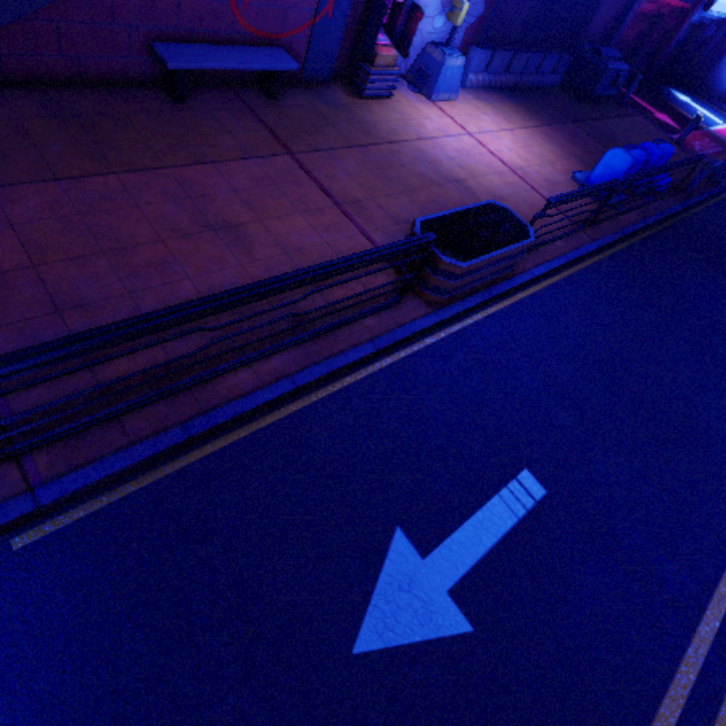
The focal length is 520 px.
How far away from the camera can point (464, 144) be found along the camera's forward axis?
11.0m

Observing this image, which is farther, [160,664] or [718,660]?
[718,660]

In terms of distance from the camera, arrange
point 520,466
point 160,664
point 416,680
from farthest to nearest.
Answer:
1. point 520,466
2. point 416,680
3. point 160,664

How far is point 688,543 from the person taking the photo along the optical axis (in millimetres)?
6470

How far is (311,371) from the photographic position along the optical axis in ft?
19.7

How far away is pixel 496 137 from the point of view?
1177 cm

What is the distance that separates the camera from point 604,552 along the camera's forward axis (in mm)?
6005

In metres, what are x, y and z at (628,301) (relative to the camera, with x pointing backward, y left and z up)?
(-9.50, -5.07, 1.19)

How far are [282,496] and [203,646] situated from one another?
136 cm

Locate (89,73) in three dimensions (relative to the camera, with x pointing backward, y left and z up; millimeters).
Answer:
(-7867, 4269, 4553)

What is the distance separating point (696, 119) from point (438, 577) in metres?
17.6

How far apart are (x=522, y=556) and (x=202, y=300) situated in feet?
13.8

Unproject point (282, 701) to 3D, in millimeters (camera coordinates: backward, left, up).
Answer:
(-4297, 607, -2584)

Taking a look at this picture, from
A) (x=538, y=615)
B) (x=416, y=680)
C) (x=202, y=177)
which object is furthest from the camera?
(x=202, y=177)

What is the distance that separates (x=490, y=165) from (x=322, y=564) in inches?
355

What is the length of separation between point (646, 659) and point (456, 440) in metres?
2.85

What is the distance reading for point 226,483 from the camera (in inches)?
202

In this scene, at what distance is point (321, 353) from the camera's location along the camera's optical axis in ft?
20.3

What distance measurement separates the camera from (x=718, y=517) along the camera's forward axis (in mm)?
6896

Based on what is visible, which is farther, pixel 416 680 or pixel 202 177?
pixel 202 177

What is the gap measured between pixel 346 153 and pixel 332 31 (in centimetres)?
287

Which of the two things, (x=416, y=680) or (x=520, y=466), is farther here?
(x=520, y=466)

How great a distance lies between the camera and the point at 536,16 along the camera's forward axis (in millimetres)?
12833
